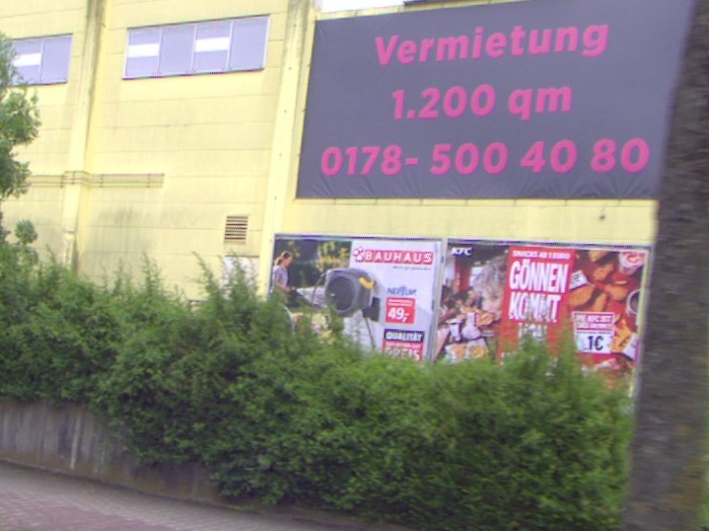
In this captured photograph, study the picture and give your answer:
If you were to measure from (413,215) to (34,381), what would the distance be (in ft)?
36.4

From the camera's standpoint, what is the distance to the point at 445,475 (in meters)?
10.7

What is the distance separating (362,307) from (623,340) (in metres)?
4.92

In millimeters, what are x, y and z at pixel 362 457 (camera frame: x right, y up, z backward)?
(98, -2061, -11210)

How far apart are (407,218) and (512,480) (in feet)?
41.3

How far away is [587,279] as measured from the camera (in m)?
19.1

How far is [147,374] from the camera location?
12.2m

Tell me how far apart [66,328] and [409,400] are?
488 cm

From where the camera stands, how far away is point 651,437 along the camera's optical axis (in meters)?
4.58

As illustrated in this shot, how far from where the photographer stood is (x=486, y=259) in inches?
780

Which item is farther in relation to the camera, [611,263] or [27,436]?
[611,263]

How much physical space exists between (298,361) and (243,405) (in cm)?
83

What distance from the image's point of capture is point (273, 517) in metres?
11.1

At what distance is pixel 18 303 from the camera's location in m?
13.5

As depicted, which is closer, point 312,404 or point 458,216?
point 312,404

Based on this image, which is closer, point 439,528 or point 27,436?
point 439,528

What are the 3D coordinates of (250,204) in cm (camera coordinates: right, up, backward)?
(-250, 140, -2410)

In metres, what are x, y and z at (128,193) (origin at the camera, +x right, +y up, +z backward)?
(-5.78, 1.83, -25.48)

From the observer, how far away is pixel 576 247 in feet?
63.2

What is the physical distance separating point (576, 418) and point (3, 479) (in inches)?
255

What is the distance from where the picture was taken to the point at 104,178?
2577 centimetres

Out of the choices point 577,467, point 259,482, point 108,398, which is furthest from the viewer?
point 108,398

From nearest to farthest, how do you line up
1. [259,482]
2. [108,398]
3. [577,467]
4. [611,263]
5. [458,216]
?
[577,467]
[259,482]
[108,398]
[611,263]
[458,216]
